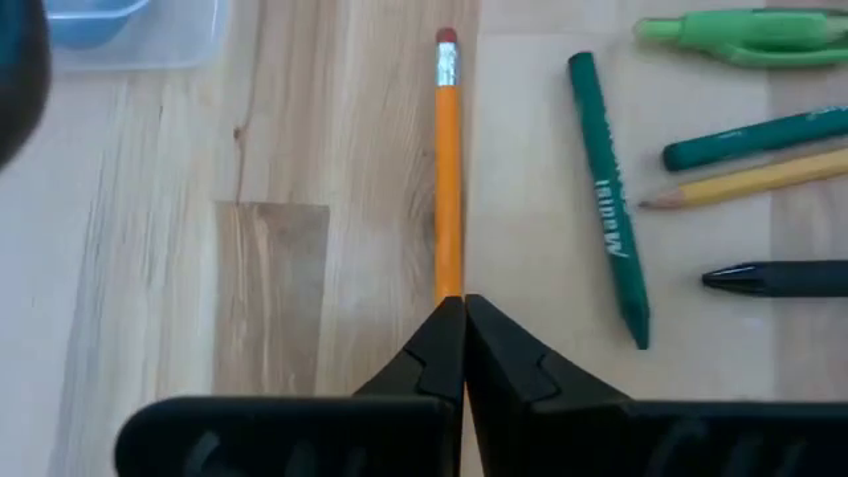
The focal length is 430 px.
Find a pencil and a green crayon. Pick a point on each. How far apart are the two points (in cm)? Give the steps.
Pencil: pixel (717, 190), depth ≈ 11.9 cm
Green crayon: pixel (619, 239), depth ≈ 12.0 cm
Difference across the image ≈ 3.1 cm
Depth difference = 12.0 − 11.9 = 0.1 cm
Distance = √(difference across the image² + depth difference²) = √(3.1² + 0.1²) = 3.1 cm
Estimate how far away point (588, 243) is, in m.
0.125
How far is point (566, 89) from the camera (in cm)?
13.2
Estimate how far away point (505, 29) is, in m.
0.136
